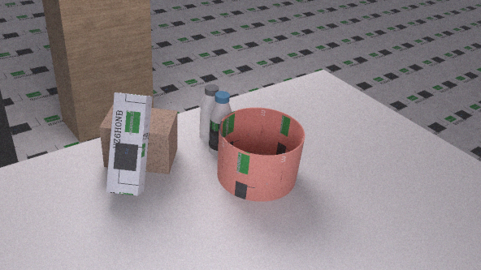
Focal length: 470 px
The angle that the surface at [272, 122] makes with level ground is 90°.
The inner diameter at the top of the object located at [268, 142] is 6 inches.
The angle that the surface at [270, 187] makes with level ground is 89°.
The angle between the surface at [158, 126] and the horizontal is 0°.
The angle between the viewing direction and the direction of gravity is 55°.
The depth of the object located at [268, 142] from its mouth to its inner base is 4 inches.
